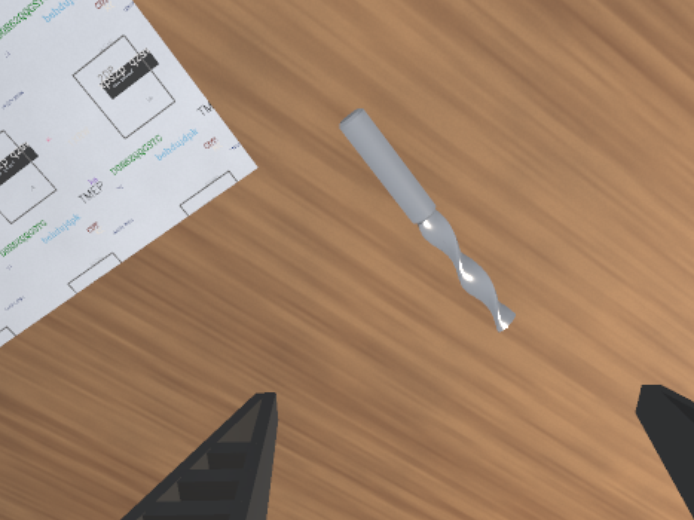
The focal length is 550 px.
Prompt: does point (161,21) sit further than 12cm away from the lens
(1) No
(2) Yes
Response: (2)

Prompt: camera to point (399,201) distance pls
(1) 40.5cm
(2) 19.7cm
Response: (2)

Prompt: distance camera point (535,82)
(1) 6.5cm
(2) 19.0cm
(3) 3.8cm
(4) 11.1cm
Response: (2)

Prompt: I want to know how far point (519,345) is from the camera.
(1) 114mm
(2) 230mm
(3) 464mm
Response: (2)

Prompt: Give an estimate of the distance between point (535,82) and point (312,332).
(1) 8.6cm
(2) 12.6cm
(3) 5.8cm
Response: (2)

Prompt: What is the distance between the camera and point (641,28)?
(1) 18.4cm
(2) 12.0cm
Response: (1)

